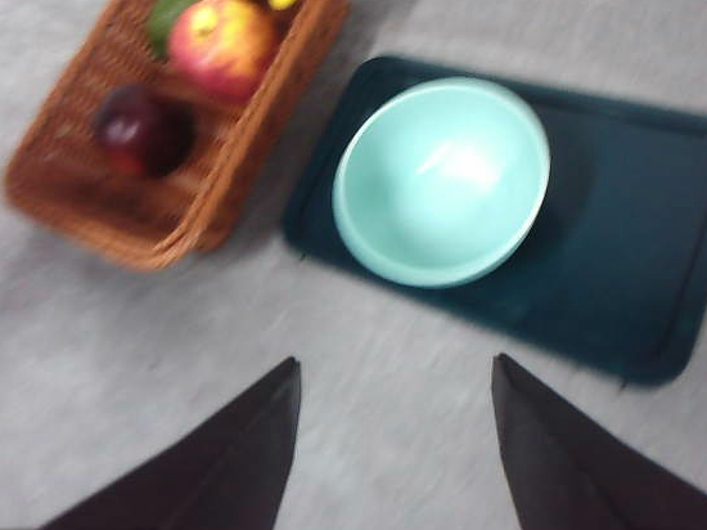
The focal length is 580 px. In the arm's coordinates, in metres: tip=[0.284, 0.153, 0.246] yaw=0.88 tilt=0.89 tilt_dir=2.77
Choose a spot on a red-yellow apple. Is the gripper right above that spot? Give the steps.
Red-yellow apple: pixel (223, 44)
Going straight down, the gripper lands at: (538, 465)
Gap right in the picture: about -0.169 m
Gap up in the picture: about 0.260 m
Picture right, in the arm's axes = (cos(yaw), sin(yaw)) = (cos(0.88), sin(0.88)) = (0.637, 0.771)
Picture up, in the arm's axes = (-sin(yaw), cos(yaw)) = (-0.771, 0.637)
Move = gap right * picture right + gap up * picture up = -0.169 * (0.637, 0.771) + 0.260 * (-0.771, 0.637) = (-0.308, 0.035) m
New position = tip + move = (0.284, 0.153) + (-0.308, 0.035) = (-0.024, 0.188) m
Distance to move = sqrt((-0.308)^2 + 0.035^2) = 0.310 m
Lined up (within 0.02 m)? 0.310 >= 0.02, so no
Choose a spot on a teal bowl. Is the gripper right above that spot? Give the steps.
Teal bowl: pixel (441, 180)
Going straight down, the gripper lands at: (538, 465)
Gap right in the picture: about -0.040 m
Gap up in the picture: about 0.169 m
Picture right, in the arm's axes = (cos(yaw), sin(yaw)) = (cos(0.88), sin(0.88)) = (0.637, 0.771)
Picture up, in the arm's axes = (-sin(yaw), cos(yaw)) = (-0.771, 0.637)
Move = gap right * picture right + gap up * picture up = -0.040 * (0.637, 0.771) + 0.169 * (-0.771, 0.637) = (-0.156, 0.077) m
New position = tip + move = (0.284, 0.153) + (-0.156, 0.077) = (0.128, 0.230) m
Distance to move = sqrt((-0.156)^2 + 0.077^2) = 0.174 m
Lined up (within 0.02 m)? 0.174 >= 0.02, so no
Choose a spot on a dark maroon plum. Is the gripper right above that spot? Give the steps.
Dark maroon plum: pixel (143, 127)
Going straight down, the gripper lands at: (538, 465)
Gap right in the picture: about -0.239 m
Gap up in the picture: about 0.219 m
Picture right, in the arm's axes = (cos(yaw), sin(yaw)) = (cos(0.88), sin(0.88)) = (0.637, 0.771)
Picture up, in the arm's axes = (-sin(yaw), cos(yaw)) = (-0.771, 0.637)
Move = gap right * picture right + gap up * picture up = -0.239 * (0.637, 0.771) + 0.219 * (-0.771, 0.637) = (-0.321, -0.045) m
New position = tip + move = (0.284, 0.153) + (-0.321, -0.045) = (-0.037, 0.108) m
Distance to move = sqrt((-0.321)^2 + (-0.045)^2) = 0.324 m
Lined up (within 0.02 m)? 0.324 >= 0.02, so no
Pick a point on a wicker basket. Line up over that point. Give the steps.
Wicker basket: pixel (76, 200)
Going straight down, the gripper lands at: (538, 465)
Gap right in the picture: about -0.321 m
Gap up in the picture: about 0.192 m
Picture right, in the arm's axes = (cos(yaw), sin(yaw)) = (cos(0.88), sin(0.88)) = (0.637, 0.771)
Picture up, in the arm's axes = (-sin(yaw), cos(yaw)) = (-0.771, 0.637)
Move = gap right * picture right + gap up * picture up = -0.321 * (0.637, 0.771) + 0.192 * (-0.771, 0.637) = (-0.353, -0.125) m
New position = tip + move = (0.284, 0.153) + (-0.353, -0.125) = (-0.069, 0.028) m
Distance to move = sqrt((-0.353)^2 + (-0.125)^2) = 0.374 m
Lined up before the move (within 0.02 m)? 0.374 >= 0.02, so no
